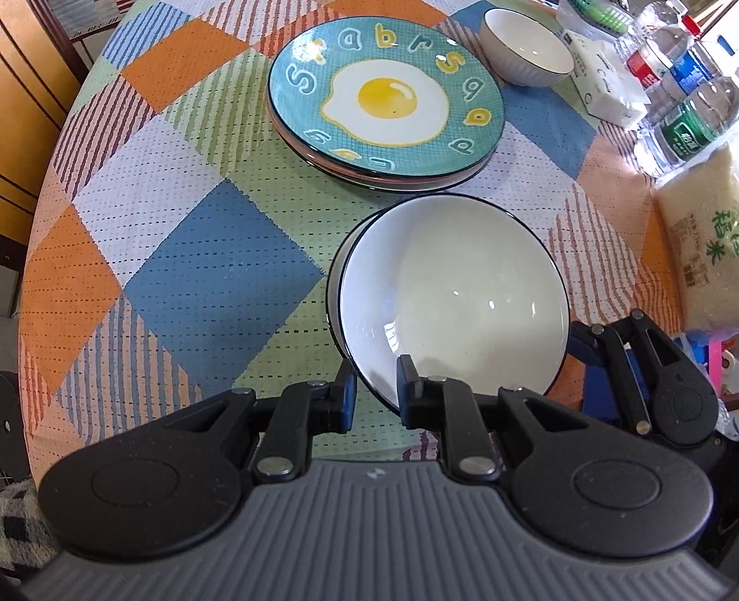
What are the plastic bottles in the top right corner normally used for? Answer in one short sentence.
They are normally used for holding drinks.
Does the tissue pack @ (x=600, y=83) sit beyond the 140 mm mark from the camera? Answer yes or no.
yes
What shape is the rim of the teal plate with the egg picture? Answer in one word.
Round
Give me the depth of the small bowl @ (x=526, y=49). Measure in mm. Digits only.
318
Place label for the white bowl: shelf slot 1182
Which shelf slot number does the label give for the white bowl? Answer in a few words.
Shelf slot 1182
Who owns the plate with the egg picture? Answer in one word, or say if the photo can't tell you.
Unknown
